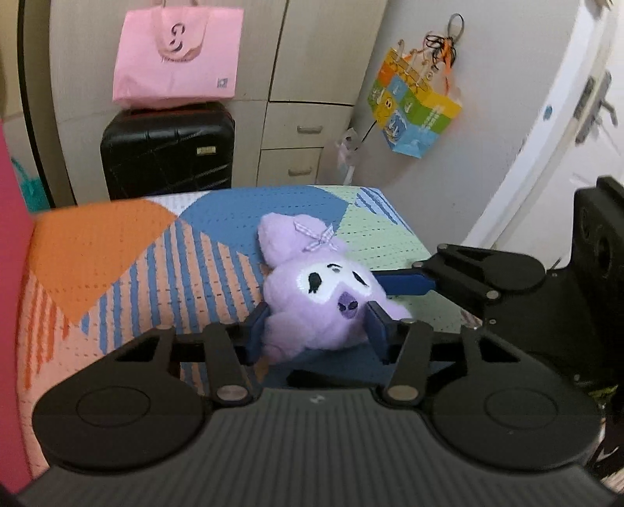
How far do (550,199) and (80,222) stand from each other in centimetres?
94.2

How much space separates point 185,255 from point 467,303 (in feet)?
0.621

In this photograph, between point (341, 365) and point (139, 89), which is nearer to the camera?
point (341, 365)

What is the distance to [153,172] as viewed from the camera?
2.043 ft

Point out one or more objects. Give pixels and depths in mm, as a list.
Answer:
- fluffy purple plush toy [324,296]: 149 mm

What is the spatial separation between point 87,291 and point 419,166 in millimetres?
809

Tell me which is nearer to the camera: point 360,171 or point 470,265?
point 470,265

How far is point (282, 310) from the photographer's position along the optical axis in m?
0.144

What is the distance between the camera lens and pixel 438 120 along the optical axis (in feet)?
2.024

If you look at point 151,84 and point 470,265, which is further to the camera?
point 151,84

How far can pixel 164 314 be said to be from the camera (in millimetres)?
159

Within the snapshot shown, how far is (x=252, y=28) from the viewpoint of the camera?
65.5 centimetres

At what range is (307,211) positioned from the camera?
0.860 ft

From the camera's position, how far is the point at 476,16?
0.478 metres

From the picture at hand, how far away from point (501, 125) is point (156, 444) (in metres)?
0.708

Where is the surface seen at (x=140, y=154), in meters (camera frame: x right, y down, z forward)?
(-0.414, -0.204, 0.578)

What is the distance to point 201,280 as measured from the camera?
18.3cm

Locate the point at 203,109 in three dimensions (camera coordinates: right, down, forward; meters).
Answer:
(-0.293, -0.346, 0.670)
